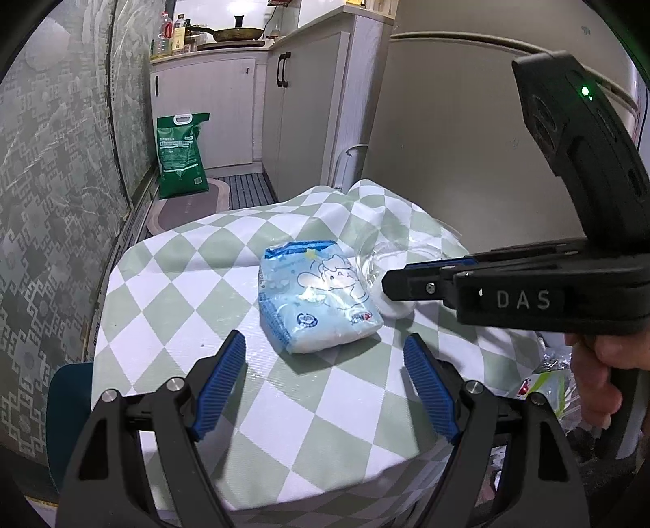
Which lies at the greater depth: the light blue tissue packet at [315, 301] or the green sack at [181, 167]? Answer in a sentence.
Between the light blue tissue packet at [315, 301] and the green sack at [181, 167], the object deeper in the scene is the green sack.
What is the distance between the camera and the green-and-white checked cloth at [323, 439]? Answer in inches. No need to be exact. Answer in a sentence.
From the lens, the green-and-white checked cloth at [323, 439] is about 4 inches away.
Does the light blue tissue packet at [315, 301] fit in 1.4 inches of space side to side?
no
